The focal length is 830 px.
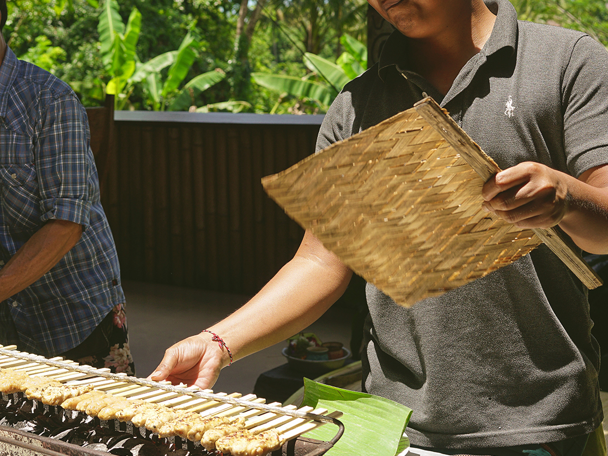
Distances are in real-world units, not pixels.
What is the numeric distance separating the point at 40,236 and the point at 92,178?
0.89 feet

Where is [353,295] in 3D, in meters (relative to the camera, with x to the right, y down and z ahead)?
(0.26, 0.36, 4.53)

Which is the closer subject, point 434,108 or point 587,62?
point 434,108

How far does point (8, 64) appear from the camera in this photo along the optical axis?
237 centimetres

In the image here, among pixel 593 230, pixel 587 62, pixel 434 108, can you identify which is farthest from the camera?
pixel 587 62

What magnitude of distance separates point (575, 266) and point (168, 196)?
6.59 metres

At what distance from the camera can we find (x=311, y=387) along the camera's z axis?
1.69 m

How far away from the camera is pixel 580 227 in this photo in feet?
4.33

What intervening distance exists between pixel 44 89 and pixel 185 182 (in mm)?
5157

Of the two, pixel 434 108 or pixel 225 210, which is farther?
pixel 225 210

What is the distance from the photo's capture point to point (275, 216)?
7.05m

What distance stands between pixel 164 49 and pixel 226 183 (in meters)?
11.4

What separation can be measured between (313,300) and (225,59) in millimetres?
18249

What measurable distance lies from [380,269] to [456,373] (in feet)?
1.31

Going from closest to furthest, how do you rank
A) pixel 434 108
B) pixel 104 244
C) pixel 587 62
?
pixel 434 108 → pixel 587 62 → pixel 104 244

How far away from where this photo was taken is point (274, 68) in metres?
23.0

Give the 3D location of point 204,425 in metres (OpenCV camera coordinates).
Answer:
(-0.16, 0.31, 1.31)

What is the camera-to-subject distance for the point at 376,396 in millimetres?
1696

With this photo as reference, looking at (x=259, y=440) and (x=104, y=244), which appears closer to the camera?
(x=259, y=440)

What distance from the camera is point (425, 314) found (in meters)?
1.70

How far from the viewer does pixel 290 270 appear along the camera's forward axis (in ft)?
5.77

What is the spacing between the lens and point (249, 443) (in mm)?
1238

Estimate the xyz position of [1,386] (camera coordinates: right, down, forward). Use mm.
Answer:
(-555, 291, 1509)
